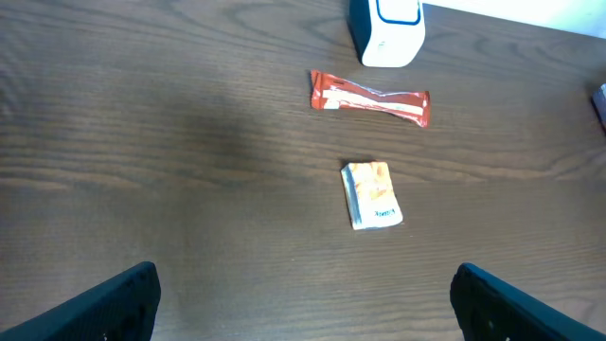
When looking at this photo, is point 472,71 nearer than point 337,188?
No

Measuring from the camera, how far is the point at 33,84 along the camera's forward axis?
12.18 inches

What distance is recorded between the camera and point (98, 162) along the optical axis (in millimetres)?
300

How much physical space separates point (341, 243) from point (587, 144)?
1.693 ft

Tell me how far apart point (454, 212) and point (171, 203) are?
1.127 feet

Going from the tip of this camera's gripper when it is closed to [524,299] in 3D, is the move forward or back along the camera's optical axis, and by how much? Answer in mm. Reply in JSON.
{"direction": "back", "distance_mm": 26}

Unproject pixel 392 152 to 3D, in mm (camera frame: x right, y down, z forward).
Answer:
(115, -24, 408)

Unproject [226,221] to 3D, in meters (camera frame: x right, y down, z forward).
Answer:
(-0.081, 0.051, 0.315)

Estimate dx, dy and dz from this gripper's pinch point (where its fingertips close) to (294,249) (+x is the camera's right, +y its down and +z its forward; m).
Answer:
(-0.011, 0.049, 0.229)

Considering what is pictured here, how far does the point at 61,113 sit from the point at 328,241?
1.000 feet

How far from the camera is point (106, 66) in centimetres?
33.9

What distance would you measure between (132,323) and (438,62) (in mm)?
546

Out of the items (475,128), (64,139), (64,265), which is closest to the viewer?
(64,265)

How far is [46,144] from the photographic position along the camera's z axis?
293 mm

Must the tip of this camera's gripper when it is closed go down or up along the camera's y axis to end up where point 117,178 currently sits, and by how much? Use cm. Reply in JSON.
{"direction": "up", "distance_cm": 2.7}

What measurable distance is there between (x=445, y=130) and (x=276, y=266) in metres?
0.316

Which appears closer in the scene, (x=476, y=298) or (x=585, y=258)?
(x=476, y=298)

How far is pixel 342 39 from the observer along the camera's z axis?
1.511 feet

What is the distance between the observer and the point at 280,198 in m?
0.341

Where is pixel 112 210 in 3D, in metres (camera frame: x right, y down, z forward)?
(-0.183, 0.037, 0.288)

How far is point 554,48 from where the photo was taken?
626 mm

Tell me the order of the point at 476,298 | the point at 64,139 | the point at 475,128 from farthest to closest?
the point at 475,128
the point at 64,139
the point at 476,298

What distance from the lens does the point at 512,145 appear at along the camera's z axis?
18.96 inches

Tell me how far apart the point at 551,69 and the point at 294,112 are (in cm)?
54.9

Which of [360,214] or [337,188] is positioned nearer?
[360,214]

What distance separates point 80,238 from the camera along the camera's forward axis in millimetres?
272

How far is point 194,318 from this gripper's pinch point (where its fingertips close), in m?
0.228
